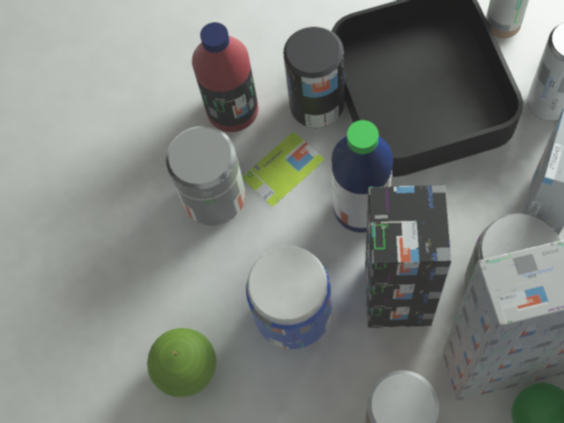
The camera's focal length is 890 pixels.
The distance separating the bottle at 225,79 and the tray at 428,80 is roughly 265 millimetres.
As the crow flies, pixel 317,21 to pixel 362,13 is 79 millimetres.
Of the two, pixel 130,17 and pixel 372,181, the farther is pixel 130,17.
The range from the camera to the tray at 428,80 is 1078 millimetres.
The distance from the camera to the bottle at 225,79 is 968 millimetres.
